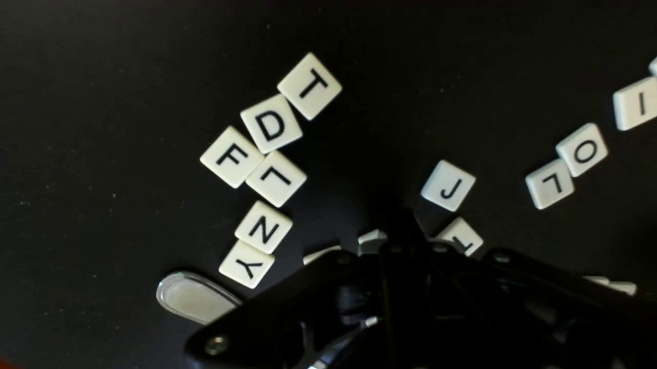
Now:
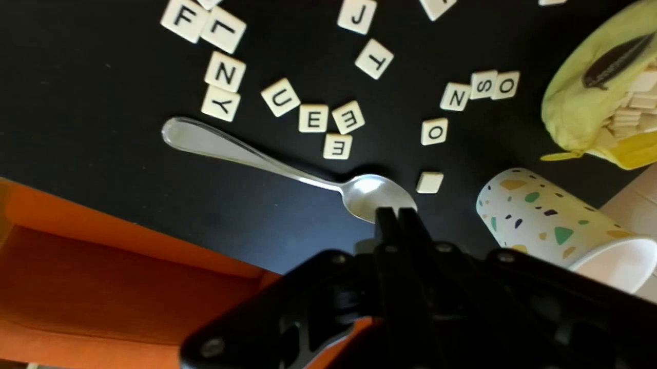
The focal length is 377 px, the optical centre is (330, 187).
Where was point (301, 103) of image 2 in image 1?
hidden
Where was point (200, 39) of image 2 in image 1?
[244, 185]
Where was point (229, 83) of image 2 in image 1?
[265, 242]
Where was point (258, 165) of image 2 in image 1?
hidden
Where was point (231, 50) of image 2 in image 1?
[279, 204]
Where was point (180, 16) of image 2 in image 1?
[227, 155]
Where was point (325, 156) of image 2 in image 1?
hidden
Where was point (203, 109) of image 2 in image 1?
[221, 269]
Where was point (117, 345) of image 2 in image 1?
out of view
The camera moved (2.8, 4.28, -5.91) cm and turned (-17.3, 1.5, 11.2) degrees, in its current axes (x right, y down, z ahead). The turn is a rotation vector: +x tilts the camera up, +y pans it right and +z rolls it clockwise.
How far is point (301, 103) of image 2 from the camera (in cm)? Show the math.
In image 1: hidden, so can't triangulate
Estimated depth ~ 25.1 cm
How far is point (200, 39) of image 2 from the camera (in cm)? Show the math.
In image 1: (244, 185)
Lens distortion: small
With the camera's turn undone = (244, 185) rotated by (17.3, -1.5, -11.2) degrees = (220, 87)
Disparity in y = 87 - 39 = 48 px
Pixels from centre = 87 - 187 = -100 px
Depth = (focal length * move down - pixels from centre * move ahead) / disparity = (377 * 4.28 - (-100) * (-5.91)) / 48 = (1613.56 - 591) / 48 = 1022.56 / 48 = 21.3 cm
